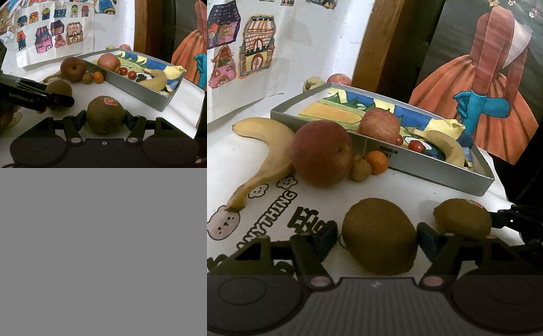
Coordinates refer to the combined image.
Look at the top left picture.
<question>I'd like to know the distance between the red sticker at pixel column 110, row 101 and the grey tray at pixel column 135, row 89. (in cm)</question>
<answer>Approx. 8.8 cm</answer>
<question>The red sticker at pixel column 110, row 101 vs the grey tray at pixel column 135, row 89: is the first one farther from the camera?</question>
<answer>No</answer>
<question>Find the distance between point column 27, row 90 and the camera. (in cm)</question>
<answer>Approx. 8.7 cm</answer>
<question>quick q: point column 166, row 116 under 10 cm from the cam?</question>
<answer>No</answer>
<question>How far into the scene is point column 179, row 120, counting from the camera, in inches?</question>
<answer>Approx. 5.5 in</answer>
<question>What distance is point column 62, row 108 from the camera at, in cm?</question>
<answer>Approx. 17.8 cm</answer>
